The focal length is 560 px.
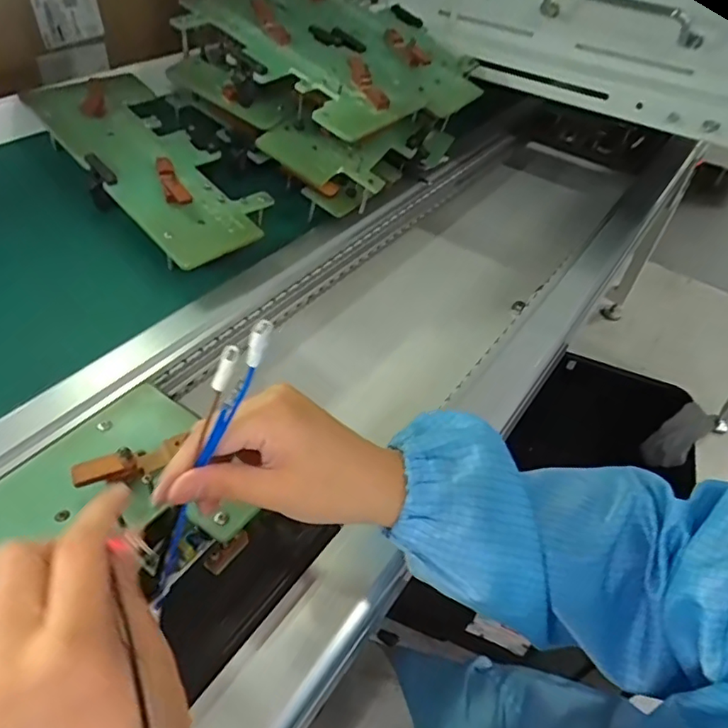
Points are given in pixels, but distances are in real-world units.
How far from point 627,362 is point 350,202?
1.887 m

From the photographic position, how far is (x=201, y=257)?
520 mm

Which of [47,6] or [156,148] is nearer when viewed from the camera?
[156,148]

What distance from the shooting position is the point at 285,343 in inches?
25.77

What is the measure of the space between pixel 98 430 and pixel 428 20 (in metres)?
0.750

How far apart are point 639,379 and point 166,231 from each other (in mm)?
1087

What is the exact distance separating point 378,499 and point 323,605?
0.092 meters

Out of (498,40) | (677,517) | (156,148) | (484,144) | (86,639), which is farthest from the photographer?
(484,144)

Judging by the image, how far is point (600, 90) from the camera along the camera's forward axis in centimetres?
70.6

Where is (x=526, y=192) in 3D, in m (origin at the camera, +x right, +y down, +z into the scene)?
(0.320, -0.337, 1.095)

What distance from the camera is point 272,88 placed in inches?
23.32

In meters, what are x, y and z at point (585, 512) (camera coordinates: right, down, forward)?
(0.137, 0.092, 0.345)

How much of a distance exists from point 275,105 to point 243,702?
0.558 metres

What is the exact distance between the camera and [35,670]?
189 millimetres

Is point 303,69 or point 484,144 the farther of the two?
point 484,144

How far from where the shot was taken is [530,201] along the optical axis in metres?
1.125

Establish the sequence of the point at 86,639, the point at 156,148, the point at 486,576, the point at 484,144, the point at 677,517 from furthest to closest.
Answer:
1. the point at 484,144
2. the point at 156,148
3. the point at 677,517
4. the point at 486,576
5. the point at 86,639

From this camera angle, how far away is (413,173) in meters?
0.740

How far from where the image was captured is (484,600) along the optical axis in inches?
12.06

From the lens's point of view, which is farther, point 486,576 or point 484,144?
point 484,144

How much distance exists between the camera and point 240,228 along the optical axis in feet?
1.784

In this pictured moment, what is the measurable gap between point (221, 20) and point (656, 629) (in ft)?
2.255

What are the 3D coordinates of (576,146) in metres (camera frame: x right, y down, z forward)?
(0.349, -0.356, 0.911)
